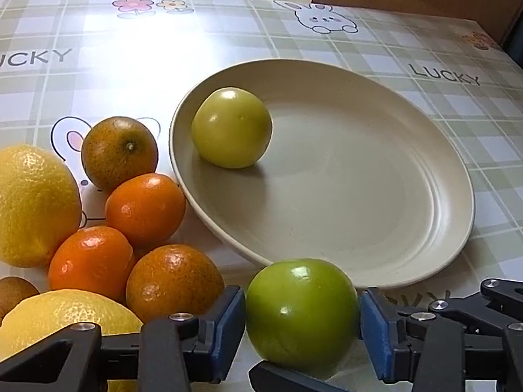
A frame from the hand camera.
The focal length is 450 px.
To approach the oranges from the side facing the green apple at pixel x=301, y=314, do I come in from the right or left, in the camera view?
Right.
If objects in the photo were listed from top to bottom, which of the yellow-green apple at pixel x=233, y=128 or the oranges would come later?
The oranges.
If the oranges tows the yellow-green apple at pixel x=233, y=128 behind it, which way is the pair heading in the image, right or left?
Left.
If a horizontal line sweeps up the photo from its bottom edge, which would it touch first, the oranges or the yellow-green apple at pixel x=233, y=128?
The oranges.
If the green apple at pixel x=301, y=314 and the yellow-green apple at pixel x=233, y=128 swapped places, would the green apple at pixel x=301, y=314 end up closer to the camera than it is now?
No.
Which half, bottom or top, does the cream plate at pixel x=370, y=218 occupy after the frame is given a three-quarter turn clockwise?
Top.
